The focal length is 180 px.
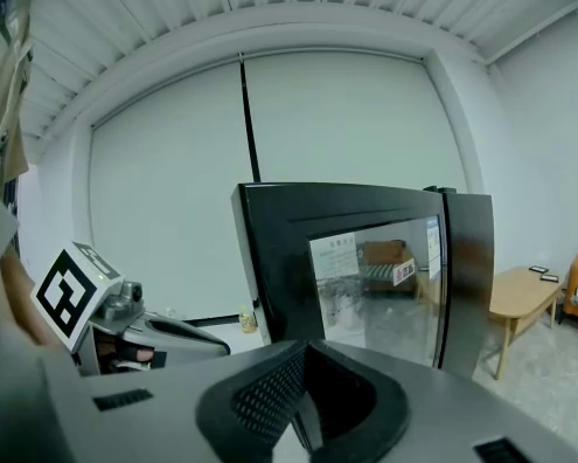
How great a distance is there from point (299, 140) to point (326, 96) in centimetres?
45.4

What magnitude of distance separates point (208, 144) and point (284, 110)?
61.5cm

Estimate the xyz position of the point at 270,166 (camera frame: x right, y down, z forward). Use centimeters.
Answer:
(-13.7, -46.4, 124.8)

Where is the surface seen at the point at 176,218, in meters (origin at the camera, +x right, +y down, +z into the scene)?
(-0.843, -0.115, 1.239)

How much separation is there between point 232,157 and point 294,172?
1.485ft

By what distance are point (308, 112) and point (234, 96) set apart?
600 mm

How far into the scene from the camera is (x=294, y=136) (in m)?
1.231

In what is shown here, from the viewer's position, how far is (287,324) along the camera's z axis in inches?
4.37

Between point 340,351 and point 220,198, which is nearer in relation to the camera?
point 340,351

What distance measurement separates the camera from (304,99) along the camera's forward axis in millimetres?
1225

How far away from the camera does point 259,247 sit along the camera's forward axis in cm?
11.0

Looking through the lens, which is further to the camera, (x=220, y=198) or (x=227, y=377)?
(x=220, y=198)

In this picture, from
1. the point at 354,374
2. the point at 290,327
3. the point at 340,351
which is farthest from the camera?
the point at 290,327

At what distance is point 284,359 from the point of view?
74mm

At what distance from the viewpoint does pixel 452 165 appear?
3.611ft

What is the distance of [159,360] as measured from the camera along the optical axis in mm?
114

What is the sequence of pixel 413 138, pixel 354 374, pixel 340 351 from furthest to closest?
pixel 413 138 > pixel 340 351 > pixel 354 374

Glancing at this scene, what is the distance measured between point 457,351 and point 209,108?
1.950m

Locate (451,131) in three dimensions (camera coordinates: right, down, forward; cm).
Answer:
(139.9, -95.3, 110.0)

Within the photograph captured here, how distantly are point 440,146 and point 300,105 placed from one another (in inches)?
47.08

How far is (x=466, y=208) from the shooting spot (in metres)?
0.289

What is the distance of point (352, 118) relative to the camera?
1191 millimetres

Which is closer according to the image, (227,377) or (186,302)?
(227,377)
